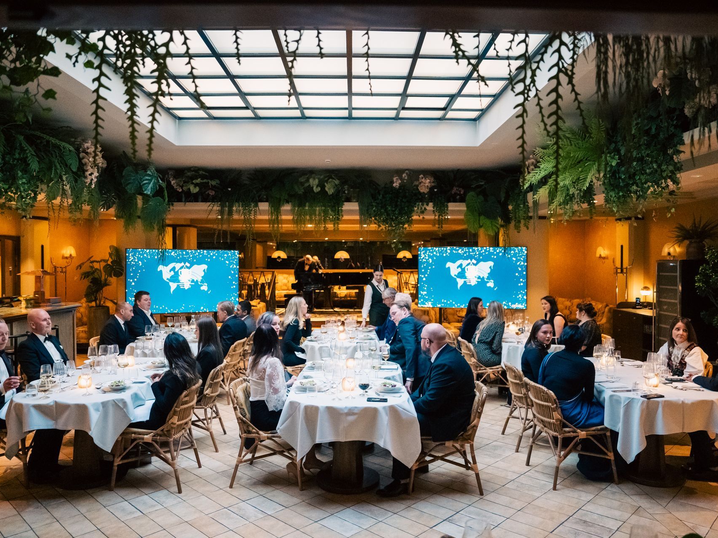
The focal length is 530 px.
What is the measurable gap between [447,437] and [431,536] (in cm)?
88

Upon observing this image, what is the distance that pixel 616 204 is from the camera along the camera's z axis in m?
5.42

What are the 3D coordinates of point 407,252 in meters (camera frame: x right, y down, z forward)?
(1.63, -0.56, 17.86)

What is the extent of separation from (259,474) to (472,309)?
454 centimetres

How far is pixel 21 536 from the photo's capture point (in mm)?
4010

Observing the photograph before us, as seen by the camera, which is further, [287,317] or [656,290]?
[656,290]

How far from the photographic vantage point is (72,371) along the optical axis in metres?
5.48

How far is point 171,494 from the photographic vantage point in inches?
187

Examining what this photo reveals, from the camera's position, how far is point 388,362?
20.6 ft

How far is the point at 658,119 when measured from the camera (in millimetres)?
4889

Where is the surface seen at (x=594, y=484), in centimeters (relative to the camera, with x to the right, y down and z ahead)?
(219, 201, 492)

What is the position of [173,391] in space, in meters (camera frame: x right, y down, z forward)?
(-1.69, 1.11, 4.85)

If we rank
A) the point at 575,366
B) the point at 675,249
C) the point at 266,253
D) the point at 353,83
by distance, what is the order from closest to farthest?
the point at 575,366 → the point at 353,83 → the point at 675,249 → the point at 266,253

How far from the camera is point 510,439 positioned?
20.5 ft

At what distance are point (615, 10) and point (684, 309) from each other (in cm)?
972

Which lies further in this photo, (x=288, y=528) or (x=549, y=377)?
(x=549, y=377)

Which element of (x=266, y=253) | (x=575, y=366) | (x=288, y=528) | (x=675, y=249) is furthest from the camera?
(x=266, y=253)

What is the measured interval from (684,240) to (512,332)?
3.94 metres

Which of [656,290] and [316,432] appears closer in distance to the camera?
[316,432]

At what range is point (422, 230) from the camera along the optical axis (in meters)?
18.0

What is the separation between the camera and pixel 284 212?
11.0 metres

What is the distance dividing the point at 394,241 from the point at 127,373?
6036 millimetres

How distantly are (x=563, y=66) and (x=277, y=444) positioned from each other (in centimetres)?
436
